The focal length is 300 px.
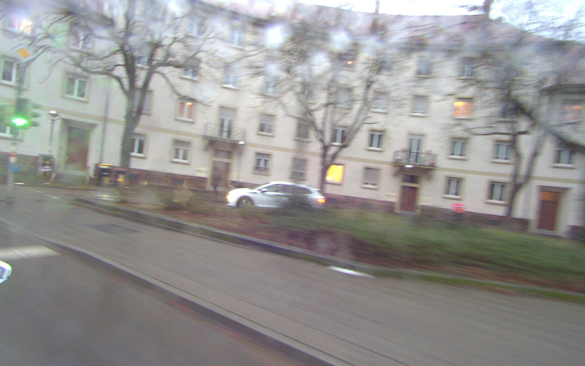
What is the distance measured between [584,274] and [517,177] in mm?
16150

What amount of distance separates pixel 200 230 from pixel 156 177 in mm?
16856

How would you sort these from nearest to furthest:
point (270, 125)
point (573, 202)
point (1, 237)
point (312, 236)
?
point (312, 236)
point (1, 237)
point (573, 202)
point (270, 125)

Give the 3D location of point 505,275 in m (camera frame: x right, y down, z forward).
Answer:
(3.72, 1.43, 5.28)

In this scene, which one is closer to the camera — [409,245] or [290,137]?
[409,245]

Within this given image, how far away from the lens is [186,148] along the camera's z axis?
22711mm

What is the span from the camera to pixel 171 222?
301 inches

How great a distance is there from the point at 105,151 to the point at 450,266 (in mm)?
22047

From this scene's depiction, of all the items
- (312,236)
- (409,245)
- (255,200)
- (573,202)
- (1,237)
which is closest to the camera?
(409,245)

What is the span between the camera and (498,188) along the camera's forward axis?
22.8 meters

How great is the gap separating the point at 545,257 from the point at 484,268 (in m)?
1.38

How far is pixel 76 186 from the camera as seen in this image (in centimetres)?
1582

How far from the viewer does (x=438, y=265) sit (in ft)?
17.7

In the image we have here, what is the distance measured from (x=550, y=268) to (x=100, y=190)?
18.2m

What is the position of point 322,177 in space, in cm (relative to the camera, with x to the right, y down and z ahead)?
(205, -94, 2125)

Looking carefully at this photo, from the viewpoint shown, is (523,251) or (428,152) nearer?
(523,251)

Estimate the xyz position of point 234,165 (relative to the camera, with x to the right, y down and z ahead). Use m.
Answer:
(-4.70, -1.95, 23.69)

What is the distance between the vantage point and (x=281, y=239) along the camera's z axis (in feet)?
21.8

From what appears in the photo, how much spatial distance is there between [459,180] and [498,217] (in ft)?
12.3

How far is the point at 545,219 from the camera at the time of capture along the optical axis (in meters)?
22.1

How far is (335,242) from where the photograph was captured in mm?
5861

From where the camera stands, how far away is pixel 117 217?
28.2 ft
